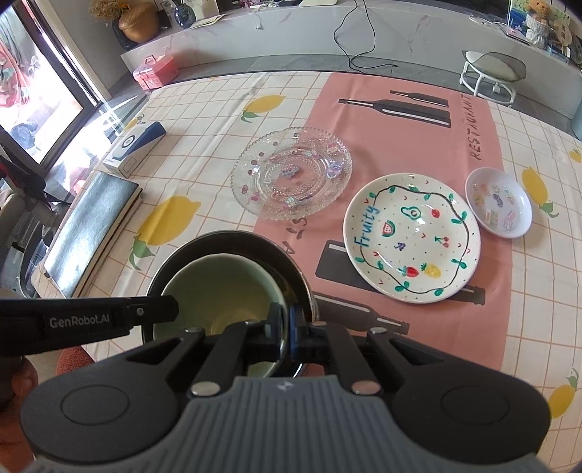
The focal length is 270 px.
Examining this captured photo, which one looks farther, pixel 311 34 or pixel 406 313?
pixel 311 34

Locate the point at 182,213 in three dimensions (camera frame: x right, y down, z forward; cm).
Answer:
(-13.7, -4.3, 34.1)

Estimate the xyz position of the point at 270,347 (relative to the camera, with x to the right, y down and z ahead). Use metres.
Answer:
(-0.005, 0.036, 0.091)

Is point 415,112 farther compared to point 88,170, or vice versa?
point 88,170

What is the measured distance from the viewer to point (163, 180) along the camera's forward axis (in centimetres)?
38.1

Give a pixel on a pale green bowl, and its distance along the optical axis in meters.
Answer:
(222,287), 0.173 meters

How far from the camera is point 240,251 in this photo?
173 millimetres

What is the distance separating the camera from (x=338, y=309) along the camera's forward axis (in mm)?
246

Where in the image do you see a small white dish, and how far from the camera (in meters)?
(498, 202), 0.249 meters

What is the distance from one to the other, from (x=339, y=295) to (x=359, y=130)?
0.230 meters

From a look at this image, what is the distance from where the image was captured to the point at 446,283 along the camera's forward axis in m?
0.223

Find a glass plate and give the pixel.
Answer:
(291, 173)

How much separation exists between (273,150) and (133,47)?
215.2cm

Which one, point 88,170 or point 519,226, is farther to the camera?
point 88,170

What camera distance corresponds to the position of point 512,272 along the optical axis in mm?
216

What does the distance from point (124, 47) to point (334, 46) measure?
165.9 cm

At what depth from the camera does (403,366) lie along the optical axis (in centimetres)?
6.4

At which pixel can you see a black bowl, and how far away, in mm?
(233, 237), 171 mm

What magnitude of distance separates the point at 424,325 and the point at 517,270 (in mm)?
131

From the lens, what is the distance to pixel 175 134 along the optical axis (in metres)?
0.439

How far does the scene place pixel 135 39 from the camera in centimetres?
136.1
